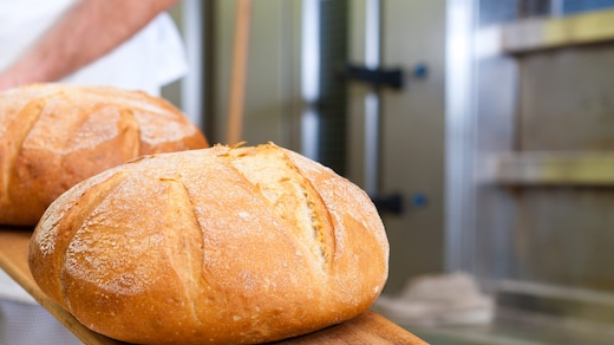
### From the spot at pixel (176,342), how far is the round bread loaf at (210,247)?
7.4 centimeters.

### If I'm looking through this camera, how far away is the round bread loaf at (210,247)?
87.0 centimeters.

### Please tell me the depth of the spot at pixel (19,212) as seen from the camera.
115.1 centimeters.

